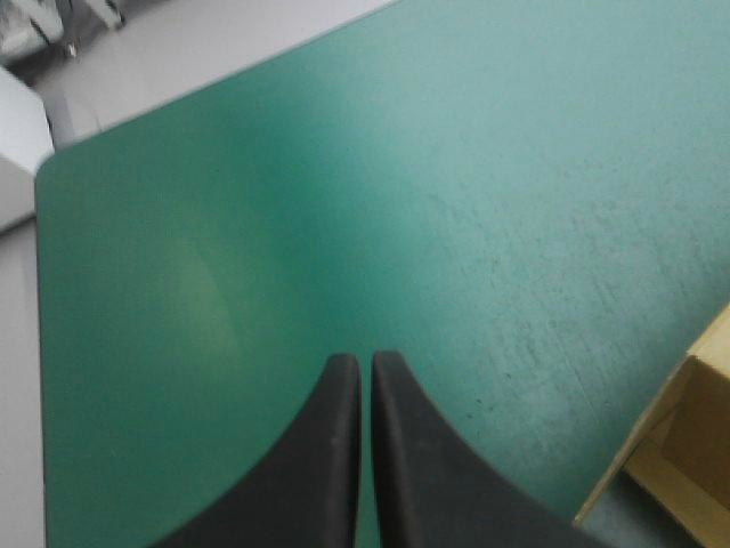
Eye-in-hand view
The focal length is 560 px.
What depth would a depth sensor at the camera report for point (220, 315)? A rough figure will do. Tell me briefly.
52 cm or so.
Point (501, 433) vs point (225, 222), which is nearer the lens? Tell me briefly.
It's point (501, 433).
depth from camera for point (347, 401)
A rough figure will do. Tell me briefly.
9 cm from the camera.
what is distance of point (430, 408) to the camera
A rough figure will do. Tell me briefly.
About 9 cm.
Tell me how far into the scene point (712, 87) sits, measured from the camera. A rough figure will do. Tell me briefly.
Estimated at 48 cm.
